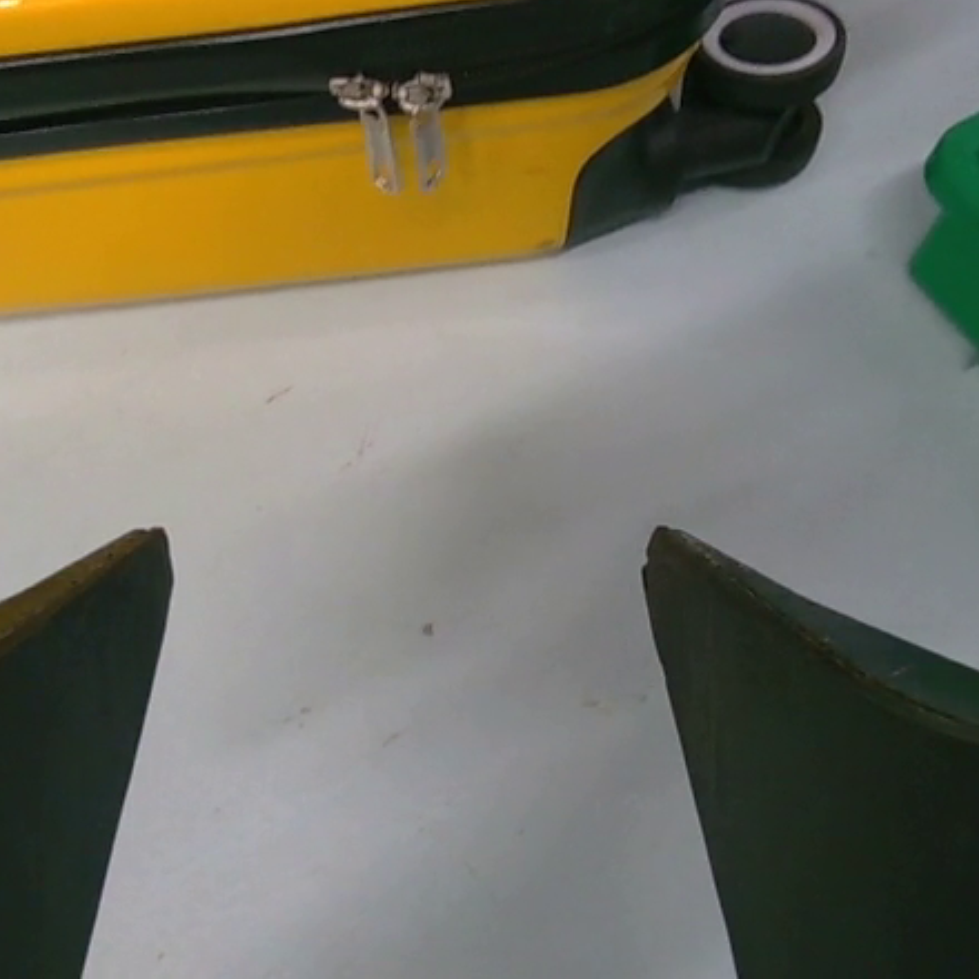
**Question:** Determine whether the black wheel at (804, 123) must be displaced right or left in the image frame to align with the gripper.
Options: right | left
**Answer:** left

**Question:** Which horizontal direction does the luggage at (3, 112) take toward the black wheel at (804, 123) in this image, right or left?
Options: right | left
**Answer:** right

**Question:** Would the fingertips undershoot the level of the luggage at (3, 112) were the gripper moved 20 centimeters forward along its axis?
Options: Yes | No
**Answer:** No

